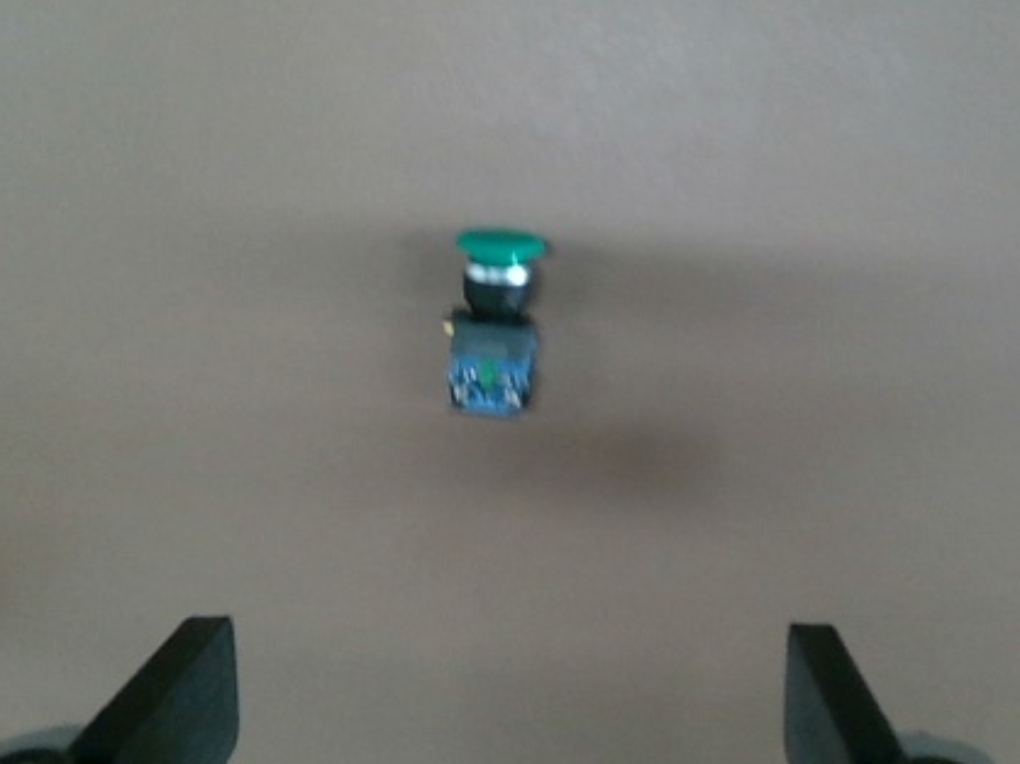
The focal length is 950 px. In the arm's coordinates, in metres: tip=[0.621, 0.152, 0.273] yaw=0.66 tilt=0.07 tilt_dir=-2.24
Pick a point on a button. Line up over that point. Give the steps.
Button: pixel (496, 313)
Going straight down, the gripper lands at: (594, 355)
Error right in the picture ≈ -0.040 m
Error up in the picture ≈ 0.023 m
Picture right, in the arm's axes = (cos(yaw), sin(yaw)) = (cos(0.66), sin(0.66)) = (0.790, 0.613)
Picture up, in the arm's axes = (-sin(yaw), cos(yaw)) = (-0.613, 0.790)
Move = error right · picture right + error up · picture up = -0.040 · (0.790, 0.613) + 0.023 · (-0.613, 0.790) = (-0.046, -0.006) m
Goal = tip + move = (0.621, 0.152) + (-0.046, -0.006) = (0.575, 0.146) m
Length of the move = √((-0.046)² + (-0.006)²) = 0.046 m
Lined up already (within 0.02 m)? 0.046 ≥ 0.02, so no
